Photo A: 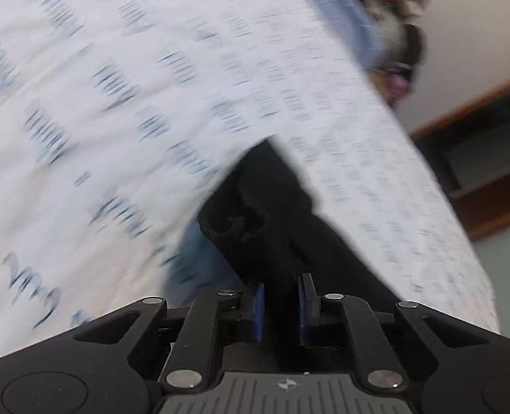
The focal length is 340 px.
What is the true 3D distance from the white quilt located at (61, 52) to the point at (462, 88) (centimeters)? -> Approx. 262.3 centimetres.
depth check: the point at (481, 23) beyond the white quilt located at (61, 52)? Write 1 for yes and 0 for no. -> 1
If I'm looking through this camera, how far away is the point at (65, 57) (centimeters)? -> Approx. 19.0 centimetres.
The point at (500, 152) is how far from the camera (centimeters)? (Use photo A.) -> Approx. 314.6 centimetres.
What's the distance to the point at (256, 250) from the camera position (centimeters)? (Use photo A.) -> Approx. 15.0 centimetres.
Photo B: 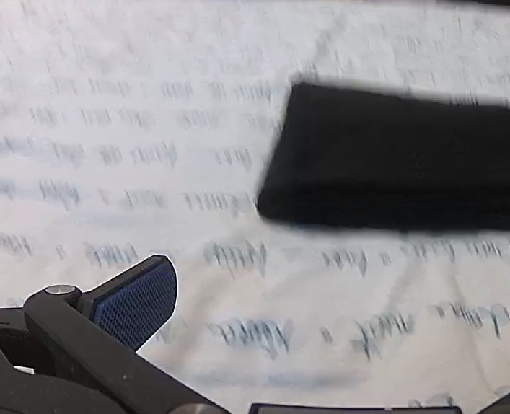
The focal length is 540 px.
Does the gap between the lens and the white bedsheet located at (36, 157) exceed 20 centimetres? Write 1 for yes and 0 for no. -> 1
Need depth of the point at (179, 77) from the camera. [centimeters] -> Approx. 58.0 centimetres.
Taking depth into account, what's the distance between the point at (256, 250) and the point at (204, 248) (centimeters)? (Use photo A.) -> Approx. 7.7 centimetres.
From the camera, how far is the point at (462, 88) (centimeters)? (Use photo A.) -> Approx. 208.0 centimetres.
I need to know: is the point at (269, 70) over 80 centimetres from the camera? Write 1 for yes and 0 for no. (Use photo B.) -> 0
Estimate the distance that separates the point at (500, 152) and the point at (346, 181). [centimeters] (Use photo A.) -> Approx. 387.2 centimetres.
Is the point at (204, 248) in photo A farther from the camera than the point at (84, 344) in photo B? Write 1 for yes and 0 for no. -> 1
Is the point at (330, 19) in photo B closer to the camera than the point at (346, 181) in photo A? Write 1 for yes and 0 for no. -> 0
